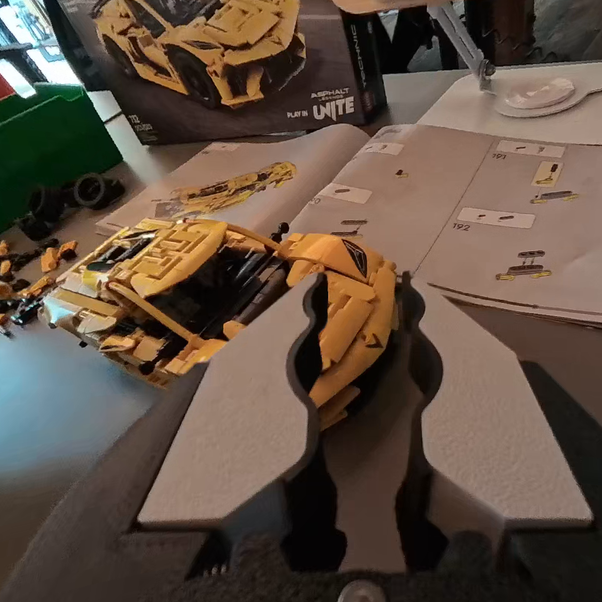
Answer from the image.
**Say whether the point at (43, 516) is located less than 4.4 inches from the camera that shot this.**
no

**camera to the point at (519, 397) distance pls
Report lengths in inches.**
about 3.0 inches

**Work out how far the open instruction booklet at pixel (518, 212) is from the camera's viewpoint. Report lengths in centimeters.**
about 28.1 centimeters

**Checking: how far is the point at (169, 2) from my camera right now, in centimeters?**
about 51.1 centimeters

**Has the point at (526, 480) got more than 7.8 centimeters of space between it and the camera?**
no

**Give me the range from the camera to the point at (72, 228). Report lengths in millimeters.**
about 556 millimeters

